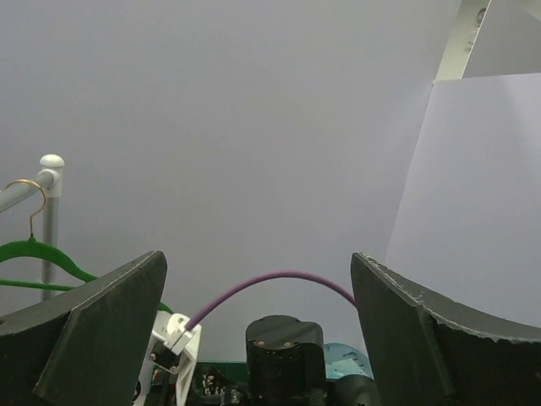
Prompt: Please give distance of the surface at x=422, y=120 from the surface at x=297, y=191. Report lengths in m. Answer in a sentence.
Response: In the real scene, the surface at x=422, y=120 and the surface at x=297, y=191 are separated by 0.459 metres, point to point.

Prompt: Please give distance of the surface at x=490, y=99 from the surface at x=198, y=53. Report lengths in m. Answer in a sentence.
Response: In the real scene, the surface at x=490, y=99 and the surface at x=198, y=53 are separated by 0.699 metres, point to point.

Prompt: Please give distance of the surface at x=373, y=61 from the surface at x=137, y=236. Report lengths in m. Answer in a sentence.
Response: In the real scene, the surface at x=373, y=61 and the surface at x=137, y=236 are separated by 0.706 metres, point to point.

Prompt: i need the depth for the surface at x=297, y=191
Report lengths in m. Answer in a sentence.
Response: The camera sees the surface at x=297, y=191 at a depth of 0.839 metres.

